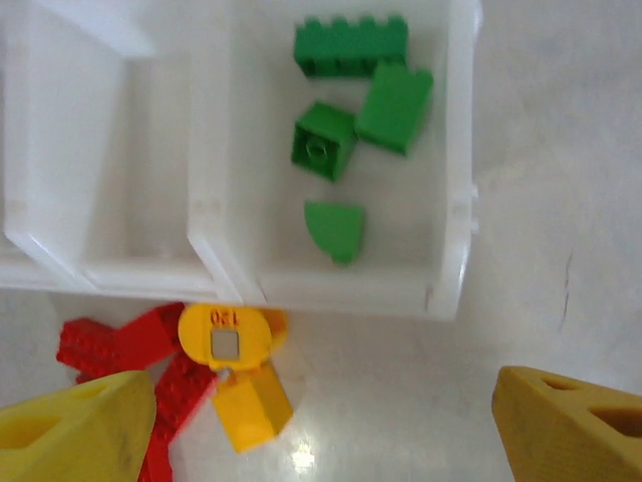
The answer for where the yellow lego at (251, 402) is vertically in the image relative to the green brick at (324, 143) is down.
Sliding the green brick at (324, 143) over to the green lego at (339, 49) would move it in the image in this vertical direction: up.
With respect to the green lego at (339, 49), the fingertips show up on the left side of the frame.
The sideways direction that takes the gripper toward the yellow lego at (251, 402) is left.
